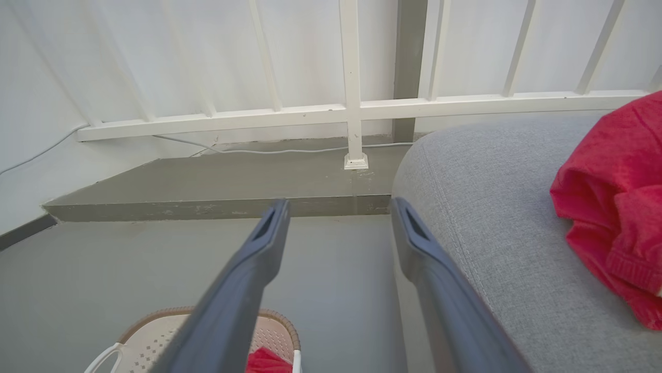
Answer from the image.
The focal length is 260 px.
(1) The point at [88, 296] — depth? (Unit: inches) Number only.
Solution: 22.8
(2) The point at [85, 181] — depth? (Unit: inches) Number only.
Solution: 31.4
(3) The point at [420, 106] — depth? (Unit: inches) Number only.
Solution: 24.6
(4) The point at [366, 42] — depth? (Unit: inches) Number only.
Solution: 29.8
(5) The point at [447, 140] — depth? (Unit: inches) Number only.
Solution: 13.7
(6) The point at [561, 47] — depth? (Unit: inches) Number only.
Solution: 26.2
